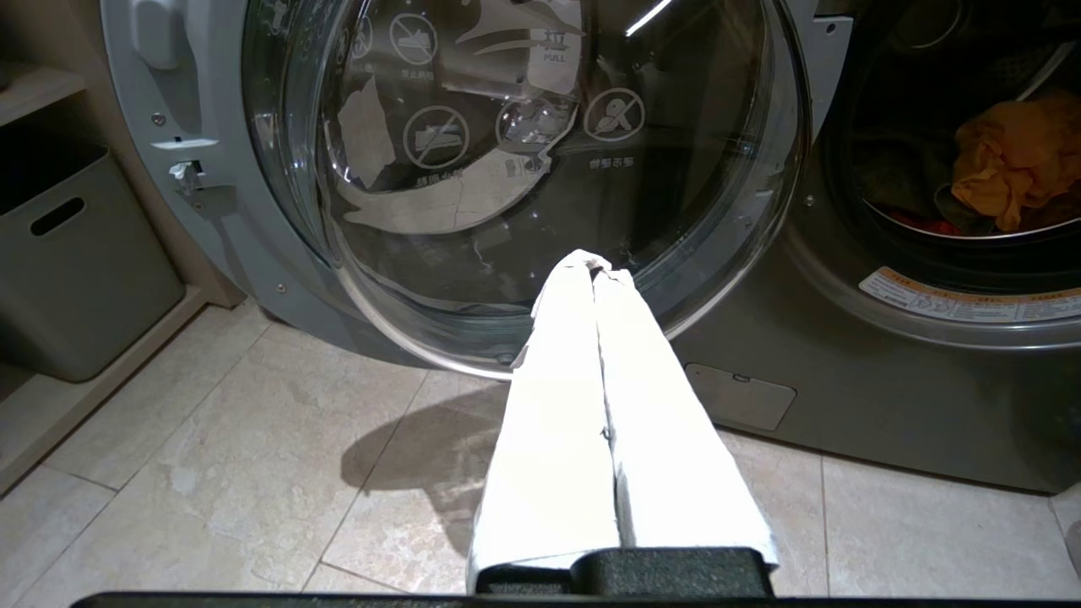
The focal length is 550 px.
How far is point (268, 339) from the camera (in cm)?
100.8
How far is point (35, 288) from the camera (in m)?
0.782
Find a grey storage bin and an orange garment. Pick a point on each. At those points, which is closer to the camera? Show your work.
Grey storage bin: at (91, 285), depth: about 85.8 cm
Orange garment: at (1018, 163), depth: about 74.2 cm
Comparison: 74.2 < 85.8
Closer: orange garment
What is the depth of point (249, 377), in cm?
94.5
